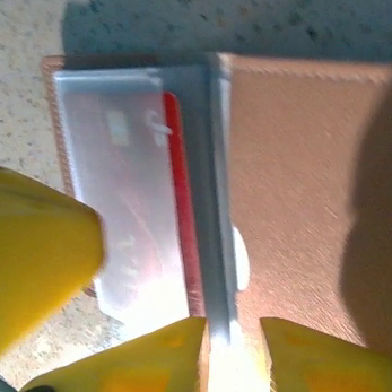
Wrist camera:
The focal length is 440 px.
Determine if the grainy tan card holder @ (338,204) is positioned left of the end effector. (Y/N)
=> N
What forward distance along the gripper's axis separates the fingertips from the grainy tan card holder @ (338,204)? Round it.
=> 1in
